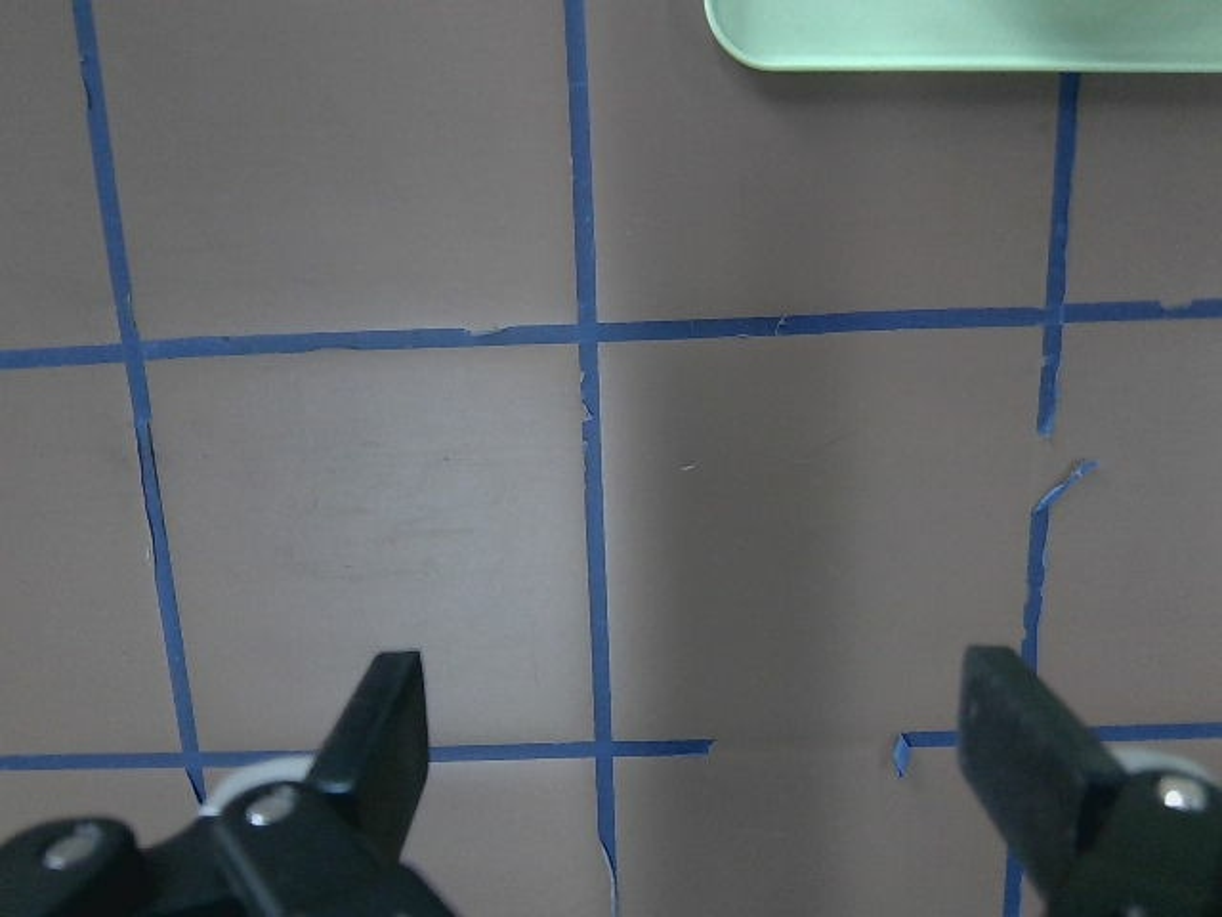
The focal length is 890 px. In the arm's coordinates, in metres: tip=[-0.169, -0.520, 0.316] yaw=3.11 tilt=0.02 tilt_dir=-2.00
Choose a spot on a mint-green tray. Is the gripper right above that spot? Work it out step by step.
Mint-green tray: at (1173, 37)
Going straight down, the gripper lands at: (657, 417)
Offset right in the image ≈ 0.249 m
Offset up in the image ≈ 0.181 m
Image right, in the arm's axes = (cos(yaw), sin(yaw)) = (cos(3.11), sin(3.11)) = (-1.000, 0.032)
Image up, in the arm's axes = (-sin(yaw), cos(yaw)) = (-0.032, -1.000)
Move = offset right × image right + offset up × image up = 0.249 × (-1.000, 0.032) + 0.181 × (-0.032, -1.000) = (-0.255, -0.173) m
Target = tip + move = (-0.169, -0.520) + (-0.255, -0.173) = (-0.424, -0.693) m
Distance to move = √((-0.255)² + (-0.173)²) = 0.308 m
Lined up (within 0.02 m)? 0.308 ≥ 0.02, so no
